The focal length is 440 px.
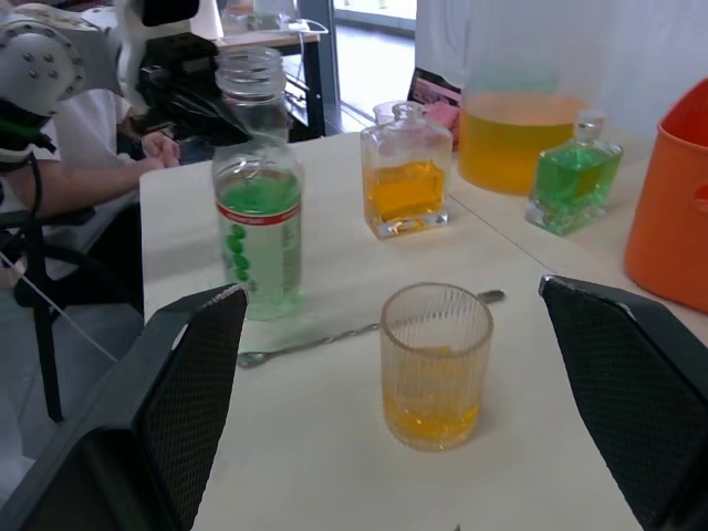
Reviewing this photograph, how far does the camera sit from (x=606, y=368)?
0.077 m

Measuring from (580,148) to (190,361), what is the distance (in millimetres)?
508

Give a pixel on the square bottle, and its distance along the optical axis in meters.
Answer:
[406, 183], 0.475 meters

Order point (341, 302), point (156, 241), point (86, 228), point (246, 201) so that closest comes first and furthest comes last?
point (246, 201) < point (341, 302) < point (156, 241) < point (86, 228)

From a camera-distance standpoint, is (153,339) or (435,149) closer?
(153,339)

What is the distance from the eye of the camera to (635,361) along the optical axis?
69mm

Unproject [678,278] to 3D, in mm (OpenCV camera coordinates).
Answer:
(286, 14, 378)

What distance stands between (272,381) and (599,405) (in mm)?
292

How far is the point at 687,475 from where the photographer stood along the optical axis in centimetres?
6.1

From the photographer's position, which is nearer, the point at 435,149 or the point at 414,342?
the point at 414,342

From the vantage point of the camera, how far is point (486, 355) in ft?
0.833

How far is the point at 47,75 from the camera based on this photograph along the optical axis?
32.0 cm

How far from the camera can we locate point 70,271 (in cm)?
98.9

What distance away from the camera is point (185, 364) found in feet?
0.221

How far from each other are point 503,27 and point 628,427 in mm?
545

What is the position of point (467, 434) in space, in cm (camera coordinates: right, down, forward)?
(7.7, 11.8, 29.6)

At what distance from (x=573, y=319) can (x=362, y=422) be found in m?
0.248

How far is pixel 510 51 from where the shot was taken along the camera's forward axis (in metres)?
0.509
